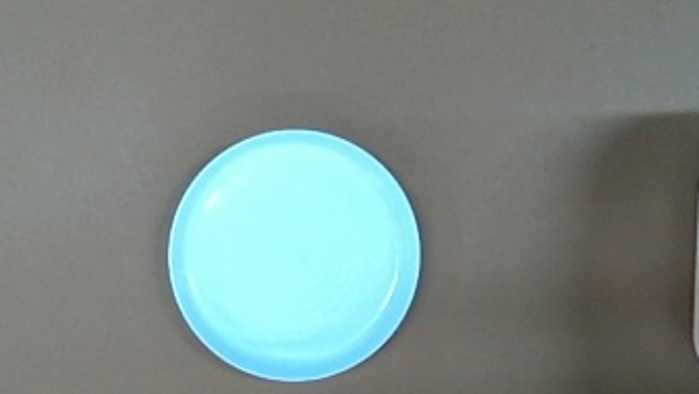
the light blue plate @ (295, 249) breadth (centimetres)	18.5
